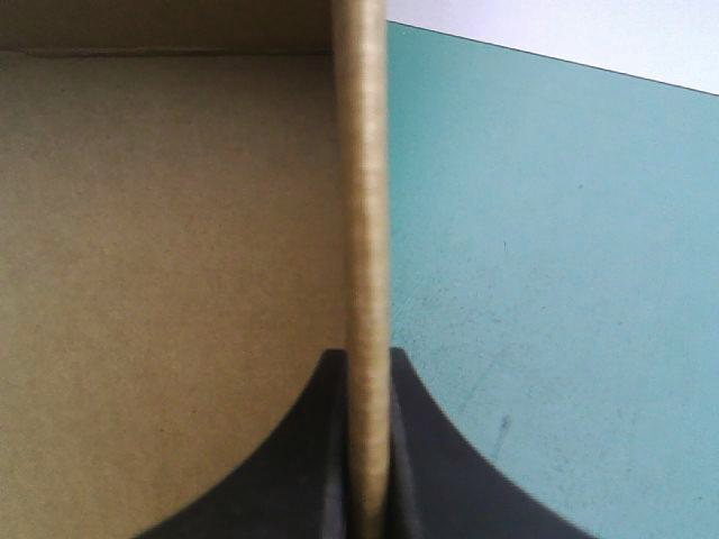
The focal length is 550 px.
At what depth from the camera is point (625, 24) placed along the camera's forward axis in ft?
1.869

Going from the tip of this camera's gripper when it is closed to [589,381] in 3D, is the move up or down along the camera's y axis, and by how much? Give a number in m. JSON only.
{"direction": "down", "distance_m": 0.071}

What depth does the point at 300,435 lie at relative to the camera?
0.275ft

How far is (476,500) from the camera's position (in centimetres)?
6.7

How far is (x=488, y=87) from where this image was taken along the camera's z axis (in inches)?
21.75

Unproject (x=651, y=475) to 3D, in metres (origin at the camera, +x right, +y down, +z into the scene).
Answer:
(0.202, 0.161, 0.387)

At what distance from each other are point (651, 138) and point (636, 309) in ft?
0.567

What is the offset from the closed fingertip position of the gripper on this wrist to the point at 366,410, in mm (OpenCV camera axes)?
(0, -8, -42)

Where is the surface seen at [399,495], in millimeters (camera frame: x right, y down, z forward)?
(5, 33, 72)

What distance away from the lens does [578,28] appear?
57.5 centimetres

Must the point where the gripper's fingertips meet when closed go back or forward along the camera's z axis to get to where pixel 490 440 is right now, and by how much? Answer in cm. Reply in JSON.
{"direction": "forward", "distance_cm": 28.2}

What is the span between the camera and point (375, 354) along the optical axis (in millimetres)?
79

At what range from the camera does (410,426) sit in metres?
0.087

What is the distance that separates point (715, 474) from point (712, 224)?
0.203 m

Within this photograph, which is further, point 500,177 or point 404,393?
point 500,177

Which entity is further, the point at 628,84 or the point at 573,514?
the point at 628,84

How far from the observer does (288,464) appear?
2.98 inches

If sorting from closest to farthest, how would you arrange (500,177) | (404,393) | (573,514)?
(404,393) < (573,514) < (500,177)

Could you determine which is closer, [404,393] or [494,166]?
[404,393]

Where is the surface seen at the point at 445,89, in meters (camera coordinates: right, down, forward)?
(0.087, -0.154, 0.555)

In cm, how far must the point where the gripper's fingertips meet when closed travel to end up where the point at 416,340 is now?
32.6

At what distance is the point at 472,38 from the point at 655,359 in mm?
360

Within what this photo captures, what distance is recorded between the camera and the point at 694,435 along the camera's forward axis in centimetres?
39.7

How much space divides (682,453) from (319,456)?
16.07 inches

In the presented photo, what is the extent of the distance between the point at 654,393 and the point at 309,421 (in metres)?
0.403

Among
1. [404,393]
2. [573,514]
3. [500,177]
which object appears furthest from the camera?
[500,177]

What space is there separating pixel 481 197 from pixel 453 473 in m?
0.439
